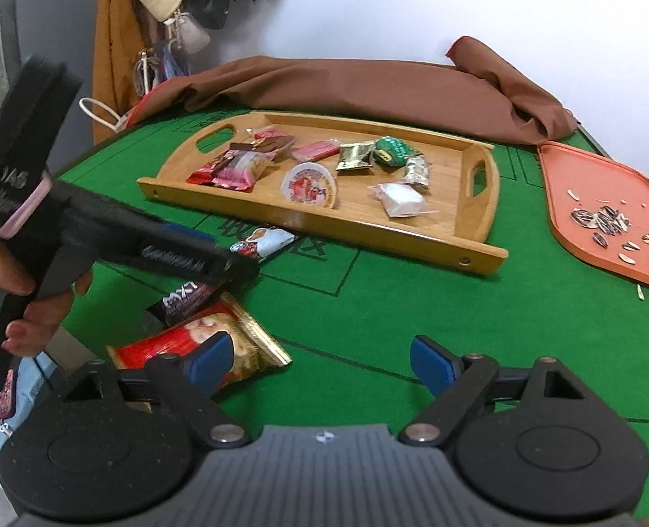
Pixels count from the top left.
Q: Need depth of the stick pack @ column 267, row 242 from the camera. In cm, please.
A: Around 26.5 centimetres.
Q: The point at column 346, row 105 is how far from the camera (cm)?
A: The depth is 54.1 centimetres.
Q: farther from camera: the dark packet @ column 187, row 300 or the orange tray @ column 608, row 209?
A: The orange tray, it's more distant.
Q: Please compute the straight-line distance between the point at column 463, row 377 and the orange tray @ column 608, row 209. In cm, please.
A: Somewhere around 39.6 centimetres.
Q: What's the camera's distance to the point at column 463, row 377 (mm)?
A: Roughly 80 millimetres from the viewpoint.
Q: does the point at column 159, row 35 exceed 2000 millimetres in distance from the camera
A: No.
